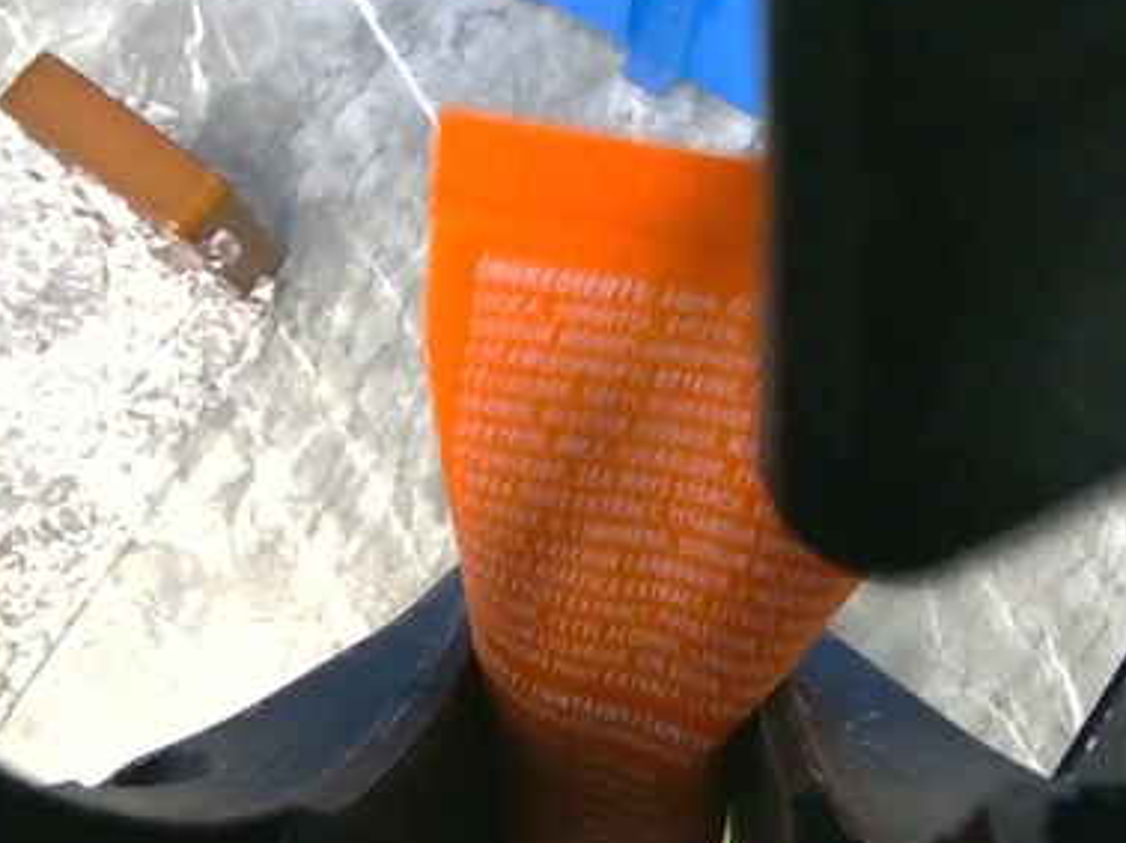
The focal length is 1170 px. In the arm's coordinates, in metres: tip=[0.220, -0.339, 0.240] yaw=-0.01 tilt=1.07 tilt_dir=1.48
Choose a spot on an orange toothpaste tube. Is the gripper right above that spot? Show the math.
Orange toothpaste tube: pixel (641, 591)
Spot straight below the gripper: (629, 557)
Error right in the picture ≈ -0.005 m
Error up in the picture ≈ -0.007 m
Picture right, in the arm's axes = (cos(yaw), sin(yaw)) = (cos(-0.01), sin(-0.01)) = (1.000, -0.010)
Picture up, in the arm's axes = (-sin(yaw), cos(yaw)) = (0.010, 1.000)
Move = error right × picture right + error up × picture up = -0.005 × (1.000, -0.010) + (-0.007) × (0.010, 1.000) = (-0.005, -0.007) m
Target = tip + move = (0.220, -0.339) + (-0.005, -0.007) = (0.215, -0.346) m
Distance to move = √((-0.005)² + (-0.007)²) = 0.009 m
Lined up (within 0.02 m)? 0.009 < 0.02, so yes
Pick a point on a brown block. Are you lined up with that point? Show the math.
Brown block: pixel (46, 99)
Spot straight below the gripper: (629, 557)
Error right in the picture ≈ -0.135 m
Error up in the picture ≈ 0.119 m
Picture right, in the arm's axes = (cos(yaw), sin(yaw)) = (cos(-0.01), sin(-0.01)) = (1.000, -0.010)
Picture up, in the arm's axes = (-sin(yaw), cos(yaw)) = (0.010, 1.000)
Move = error right × picture right + error up × picture up = -0.135 × (1.000, -0.010) + 0.119 × (0.010, 1.000) = (-0.134, 0.120) m
Target = tip + move = (0.220, -0.339) + (-0.134, 0.120) = (0.086, -0.219) m
Distance to move = √((-0.134)² + 0.120²) = 0.180 m
Lined up (within 0.02 m)? 0.180 ≥ 0.02, so no
